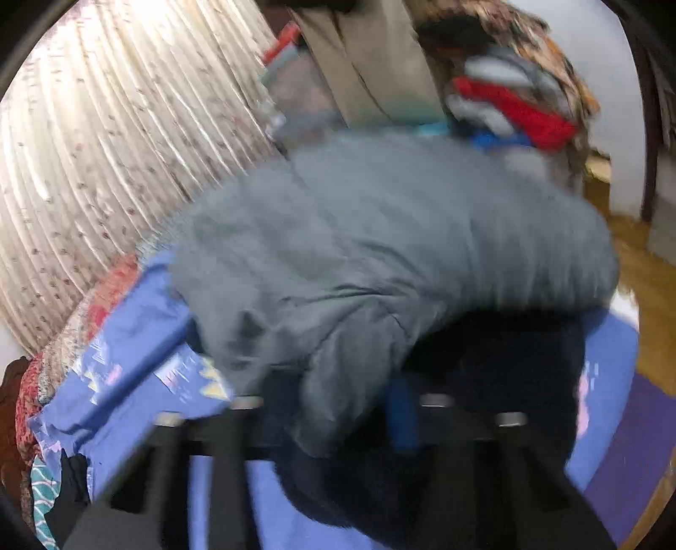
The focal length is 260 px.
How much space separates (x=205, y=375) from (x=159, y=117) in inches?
45.50

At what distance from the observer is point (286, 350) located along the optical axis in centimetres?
9.8

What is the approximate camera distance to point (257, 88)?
0.893 metres

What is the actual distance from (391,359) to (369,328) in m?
0.016

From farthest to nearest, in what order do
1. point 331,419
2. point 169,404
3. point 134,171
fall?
point 134,171, point 169,404, point 331,419

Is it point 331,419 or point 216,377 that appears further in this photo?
point 216,377

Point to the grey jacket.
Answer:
(380, 237)

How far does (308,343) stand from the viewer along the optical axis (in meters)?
0.097

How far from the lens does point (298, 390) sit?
0.092 meters

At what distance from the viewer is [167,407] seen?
0.231 m

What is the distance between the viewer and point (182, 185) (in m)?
0.937

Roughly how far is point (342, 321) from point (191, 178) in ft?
3.911

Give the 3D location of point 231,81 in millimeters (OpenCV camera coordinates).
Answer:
(-492, -943, 812)

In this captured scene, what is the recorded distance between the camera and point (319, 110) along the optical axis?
0.755 meters

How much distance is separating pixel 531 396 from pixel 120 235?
136.4 cm

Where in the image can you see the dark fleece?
(499, 372)

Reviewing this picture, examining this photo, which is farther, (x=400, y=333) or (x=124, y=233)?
(x=124, y=233)

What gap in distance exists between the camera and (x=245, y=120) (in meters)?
0.953

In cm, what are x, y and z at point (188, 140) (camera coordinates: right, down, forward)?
(-66.9, -65.8, 86.0)
